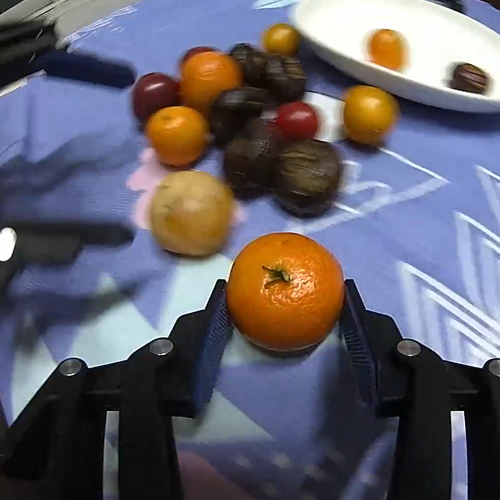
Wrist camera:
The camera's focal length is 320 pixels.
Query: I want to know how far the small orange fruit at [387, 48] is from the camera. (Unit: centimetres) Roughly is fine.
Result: 24 centimetres
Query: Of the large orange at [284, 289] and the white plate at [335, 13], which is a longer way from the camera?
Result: The white plate
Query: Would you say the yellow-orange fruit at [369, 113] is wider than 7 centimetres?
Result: No
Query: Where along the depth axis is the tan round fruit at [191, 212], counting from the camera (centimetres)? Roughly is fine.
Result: 13 centimetres
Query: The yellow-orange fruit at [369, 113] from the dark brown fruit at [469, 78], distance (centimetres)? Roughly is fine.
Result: 12 centimetres
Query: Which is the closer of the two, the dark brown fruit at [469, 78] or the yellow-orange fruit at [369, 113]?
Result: The yellow-orange fruit
